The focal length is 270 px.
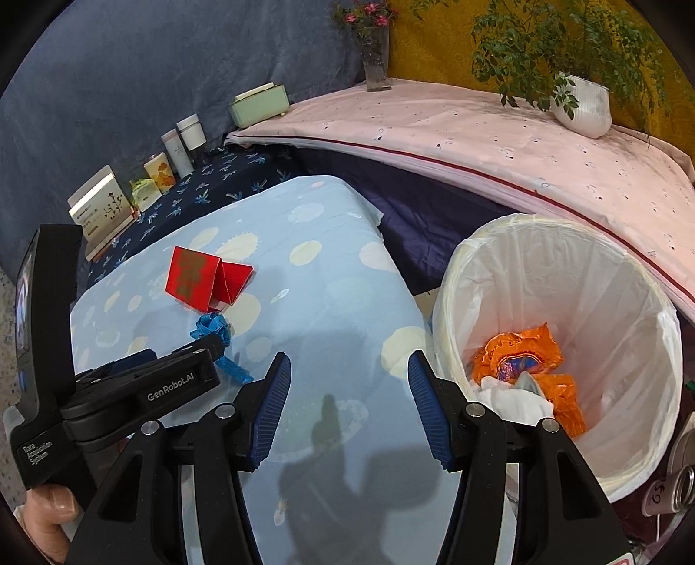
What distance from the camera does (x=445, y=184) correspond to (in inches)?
17.65

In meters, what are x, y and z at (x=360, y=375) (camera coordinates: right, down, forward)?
(0.007, 0.055, 0.172)

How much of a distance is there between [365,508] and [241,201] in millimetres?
437

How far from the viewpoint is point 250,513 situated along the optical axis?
0.390 ft

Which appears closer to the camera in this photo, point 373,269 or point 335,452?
point 335,452

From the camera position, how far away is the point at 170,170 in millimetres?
716

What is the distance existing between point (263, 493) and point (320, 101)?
1037 mm

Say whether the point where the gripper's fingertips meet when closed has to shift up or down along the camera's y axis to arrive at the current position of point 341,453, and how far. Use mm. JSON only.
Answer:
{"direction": "down", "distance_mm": 60}

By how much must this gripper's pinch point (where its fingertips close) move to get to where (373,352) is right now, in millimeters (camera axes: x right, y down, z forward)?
(15, 5, 52)

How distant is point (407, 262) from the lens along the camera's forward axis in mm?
726

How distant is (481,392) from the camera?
266mm

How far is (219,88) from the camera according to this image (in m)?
0.68

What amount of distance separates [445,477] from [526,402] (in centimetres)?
15.9

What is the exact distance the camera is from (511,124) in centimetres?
37.5

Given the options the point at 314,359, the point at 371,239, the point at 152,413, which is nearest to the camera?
the point at 152,413

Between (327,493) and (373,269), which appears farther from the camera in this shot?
(373,269)

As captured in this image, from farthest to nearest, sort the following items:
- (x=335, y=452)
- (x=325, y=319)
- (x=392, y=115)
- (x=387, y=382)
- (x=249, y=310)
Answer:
(x=392, y=115)
(x=249, y=310)
(x=325, y=319)
(x=387, y=382)
(x=335, y=452)

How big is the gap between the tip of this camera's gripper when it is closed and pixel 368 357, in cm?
5.3

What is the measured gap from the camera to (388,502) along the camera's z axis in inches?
4.55

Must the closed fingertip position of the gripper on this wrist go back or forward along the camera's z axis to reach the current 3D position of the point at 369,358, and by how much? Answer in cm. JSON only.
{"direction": "forward", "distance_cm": 5.0}

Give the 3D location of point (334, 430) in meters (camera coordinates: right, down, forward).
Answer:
(-0.009, 0.086, 0.151)

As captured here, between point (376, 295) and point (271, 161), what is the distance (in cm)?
63.7

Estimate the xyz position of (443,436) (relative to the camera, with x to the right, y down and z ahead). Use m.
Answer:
(0.029, 0.045, 0.071)

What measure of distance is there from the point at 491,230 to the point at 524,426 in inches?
7.66

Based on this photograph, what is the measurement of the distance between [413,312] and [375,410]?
3.21 inches

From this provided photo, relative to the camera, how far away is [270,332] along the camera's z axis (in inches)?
8.35
